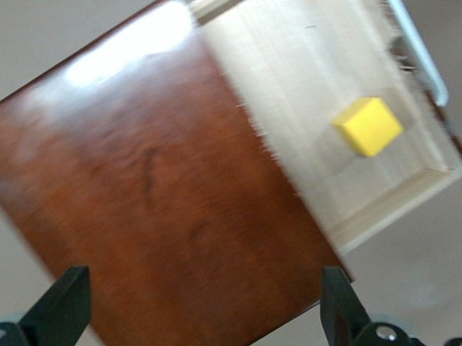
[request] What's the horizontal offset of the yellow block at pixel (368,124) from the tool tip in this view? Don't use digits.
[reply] right by seventeen centimetres
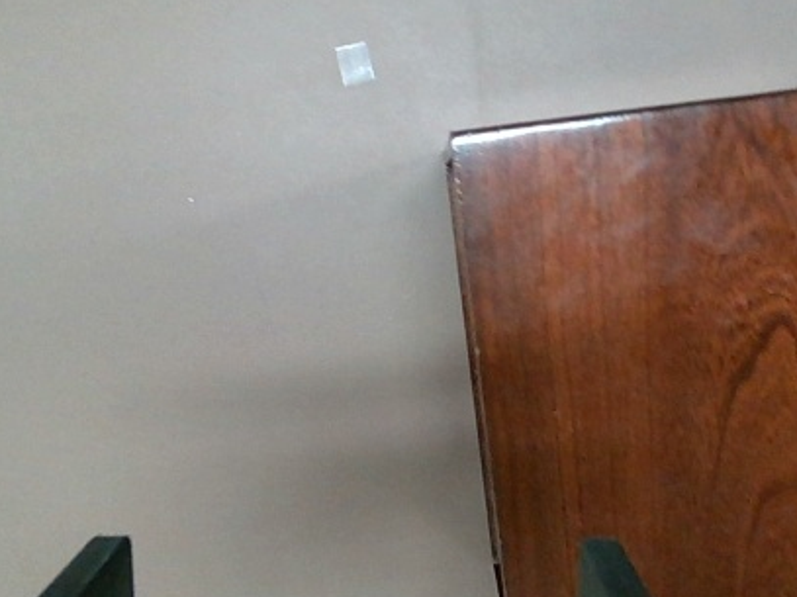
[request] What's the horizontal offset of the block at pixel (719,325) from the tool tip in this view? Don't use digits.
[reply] right by seventeen centimetres
